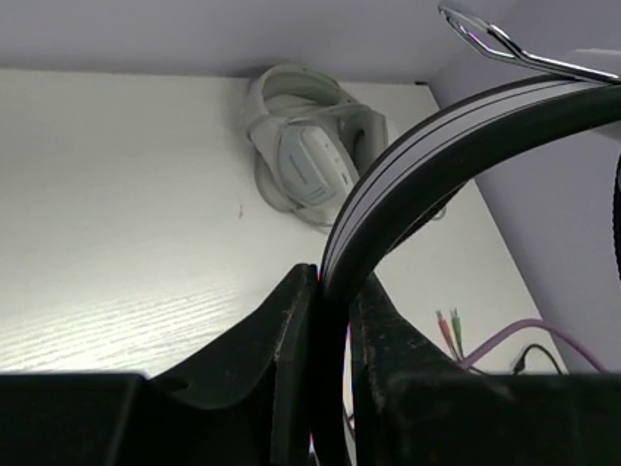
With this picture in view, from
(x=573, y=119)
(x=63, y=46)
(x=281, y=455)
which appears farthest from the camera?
(x=63, y=46)

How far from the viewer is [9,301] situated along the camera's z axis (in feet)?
1.65

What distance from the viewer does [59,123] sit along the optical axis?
59.4cm

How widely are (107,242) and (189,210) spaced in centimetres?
9.7

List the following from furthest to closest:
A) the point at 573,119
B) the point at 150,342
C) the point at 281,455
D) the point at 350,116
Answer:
the point at 350,116 > the point at 150,342 > the point at 573,119 > the point at 281,455

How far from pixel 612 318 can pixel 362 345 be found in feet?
2.78

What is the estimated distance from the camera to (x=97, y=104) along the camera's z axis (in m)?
0.63

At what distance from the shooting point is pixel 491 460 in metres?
0.03

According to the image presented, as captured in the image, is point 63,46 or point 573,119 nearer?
point 573,119

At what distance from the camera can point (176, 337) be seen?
56.3cm

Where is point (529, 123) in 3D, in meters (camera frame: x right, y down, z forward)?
(0.040, -0.020, 0.102)

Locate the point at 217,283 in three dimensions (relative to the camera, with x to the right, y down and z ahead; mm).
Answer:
(-96, 52, 611)

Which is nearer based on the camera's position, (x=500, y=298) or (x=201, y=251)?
(x=201, y=251)

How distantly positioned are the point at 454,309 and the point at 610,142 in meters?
0.32

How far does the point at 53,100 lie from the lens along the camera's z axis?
23.72 inches

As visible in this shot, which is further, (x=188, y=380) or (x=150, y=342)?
(x=150, y=342)

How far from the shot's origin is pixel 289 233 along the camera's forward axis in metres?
0.69

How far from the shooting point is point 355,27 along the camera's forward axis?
75.6cm

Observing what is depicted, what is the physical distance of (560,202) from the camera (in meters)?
0.85

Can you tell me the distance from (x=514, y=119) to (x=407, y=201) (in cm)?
2.5

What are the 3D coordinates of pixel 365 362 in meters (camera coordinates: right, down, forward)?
(0.008, 0.019, 0.084)

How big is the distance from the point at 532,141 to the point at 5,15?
1.864 feet

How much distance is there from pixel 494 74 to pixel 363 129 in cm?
31.2
